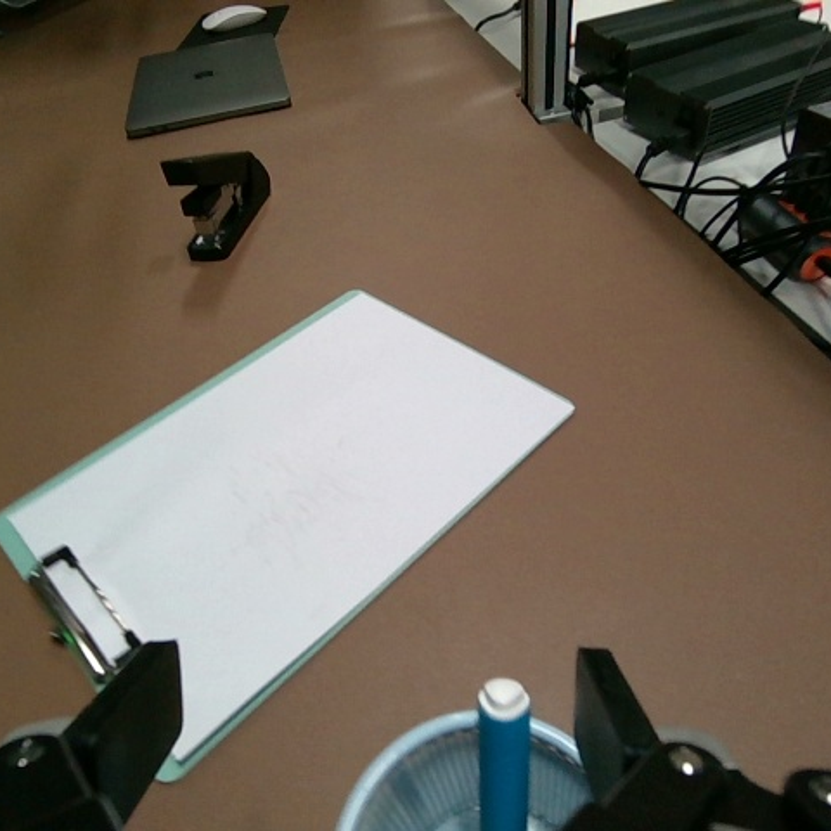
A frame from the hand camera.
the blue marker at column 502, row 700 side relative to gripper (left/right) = right
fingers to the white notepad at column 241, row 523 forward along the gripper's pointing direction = 0.229 m
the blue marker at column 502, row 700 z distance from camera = 0.192 m
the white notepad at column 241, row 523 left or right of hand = left
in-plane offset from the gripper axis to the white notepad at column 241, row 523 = left: 0.097 m, then down: 0.029 m
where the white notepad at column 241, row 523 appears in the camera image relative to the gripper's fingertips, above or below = above
